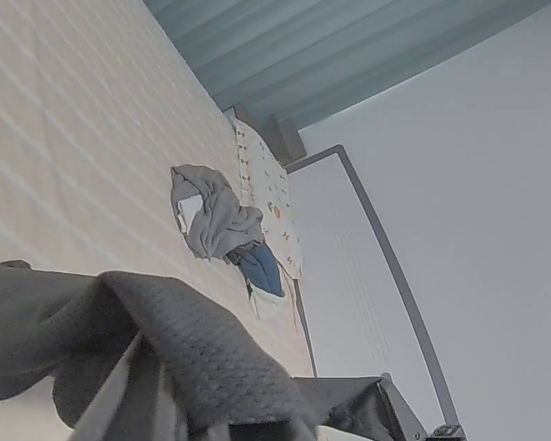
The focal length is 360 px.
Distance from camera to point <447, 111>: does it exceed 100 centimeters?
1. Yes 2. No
1. Yes
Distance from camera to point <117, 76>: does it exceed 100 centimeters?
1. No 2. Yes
1. No
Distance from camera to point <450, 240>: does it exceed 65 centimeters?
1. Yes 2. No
1. Yes
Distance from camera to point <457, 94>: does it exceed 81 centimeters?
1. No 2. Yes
2. Yes
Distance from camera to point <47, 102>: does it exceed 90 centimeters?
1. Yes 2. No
2. No
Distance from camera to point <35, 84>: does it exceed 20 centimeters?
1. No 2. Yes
2. Yes
